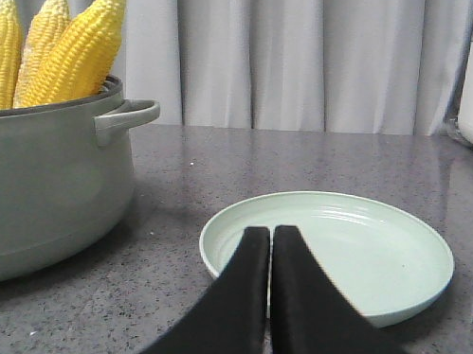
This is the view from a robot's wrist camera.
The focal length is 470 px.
[request] Does the pot @ x=52, y=168 lie on the left-hand or right-hand side of the gripper? Use a full sentence.
[reply] Relative to the end effector, the pot @ x=52, y=168 falls on the left.
[request] Measure how far the cream plate @ x=385, y=259 is from the gripper's fingertips. I need it in millimeters. Use a full sentence.
[reply] The distance separating the cream plate @ x=385, y=259 from the fingertips is 291 millimeters.
[request] Tool tip moves 140 millimeters along its heading. Still short of the pot @ x=52, y=168 afterwards?
[reply] yes
